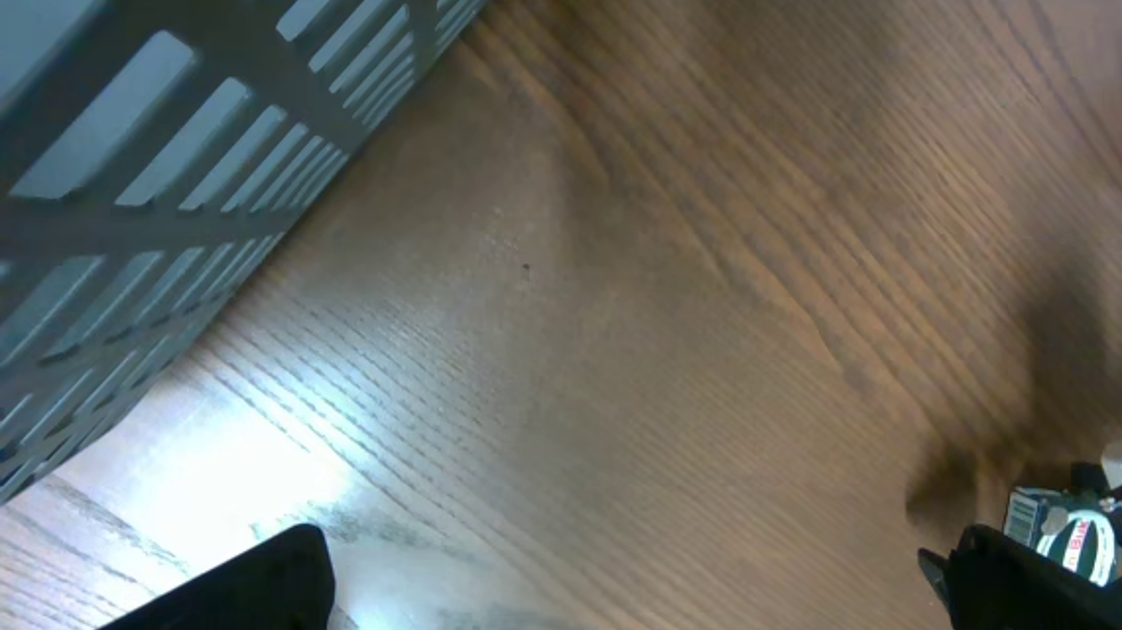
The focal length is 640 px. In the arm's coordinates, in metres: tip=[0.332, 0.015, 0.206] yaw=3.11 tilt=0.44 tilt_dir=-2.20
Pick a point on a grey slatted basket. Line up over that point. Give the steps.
Grey slatted basket: at (199, 93)
Going straight down, the gripper lands at: (515, 365)
Error right in the image ≈ -0.067 m
Error up in the image ≈ 0.074 m
Image right, in the arm's axes = (cos(yaw), sin(yaw)) = (cos(3.11), sin(3.11)) = (-1.000, 0.032)
Image up, in the arm's axes = (-sin(yaw), cos(yaw)) = (-0.032, -1.000)
Move = error right × image right + error up × image up = -0.067 × (-1.000, 0.032) + 0.074 × (-0.032, -1.000) = (0.065, -0.076) m
Target = tip + move = (0.332, 0.015) + (0.065, -0.076) = (0.397, -0.061) m
Length of the move = √(0.065² + (-0.076)²) = 0.100 m
Lined up before moving (within 0.02 m)? 0.100 ≥ 0.02, so no
